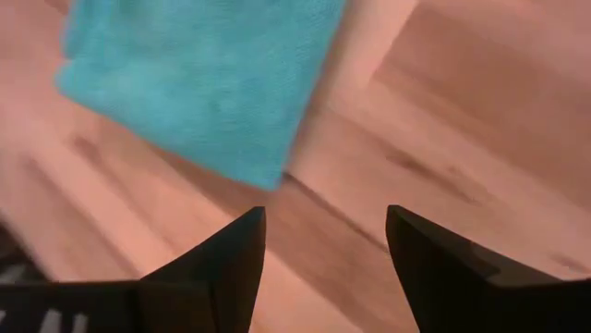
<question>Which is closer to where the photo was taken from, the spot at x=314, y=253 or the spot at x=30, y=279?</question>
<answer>the spot at x=314, y=253</answer>
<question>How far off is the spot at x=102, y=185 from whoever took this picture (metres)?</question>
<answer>0.211 meters</answer>
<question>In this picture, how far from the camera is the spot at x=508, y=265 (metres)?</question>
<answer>0.065 meters</answer>
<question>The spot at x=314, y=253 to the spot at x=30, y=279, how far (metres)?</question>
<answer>0.293 meters</answer>
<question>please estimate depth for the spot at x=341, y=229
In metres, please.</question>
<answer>0.141 meters</answer>
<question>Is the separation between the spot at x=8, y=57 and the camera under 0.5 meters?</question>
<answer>yes</answer>
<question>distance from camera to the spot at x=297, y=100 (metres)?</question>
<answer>0.137 meters</answer>
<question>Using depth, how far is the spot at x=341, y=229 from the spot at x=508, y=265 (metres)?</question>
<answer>0.081 meters</answer>
